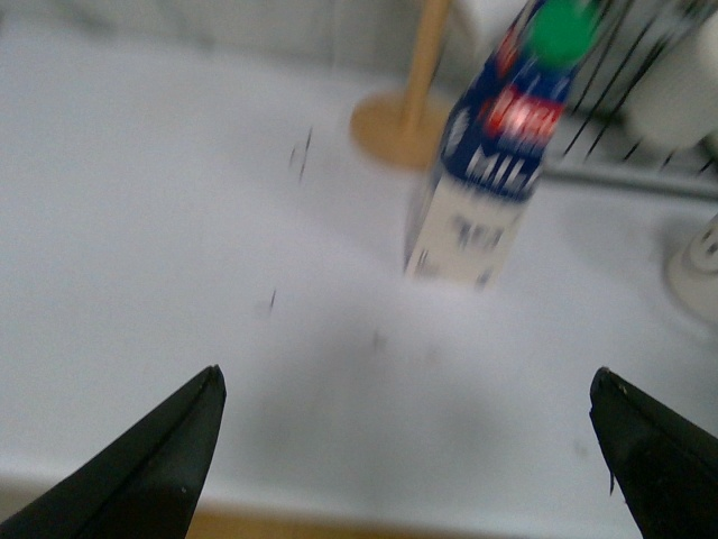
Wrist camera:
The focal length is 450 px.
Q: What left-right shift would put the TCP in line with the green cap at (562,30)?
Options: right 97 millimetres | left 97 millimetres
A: right 97 millimetres
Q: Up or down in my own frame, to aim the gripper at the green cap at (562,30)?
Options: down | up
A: up
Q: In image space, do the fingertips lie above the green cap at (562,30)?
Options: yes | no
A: no
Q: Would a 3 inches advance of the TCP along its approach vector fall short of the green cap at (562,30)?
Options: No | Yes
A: Yes
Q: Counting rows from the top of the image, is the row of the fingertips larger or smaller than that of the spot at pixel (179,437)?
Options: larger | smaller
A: smaller
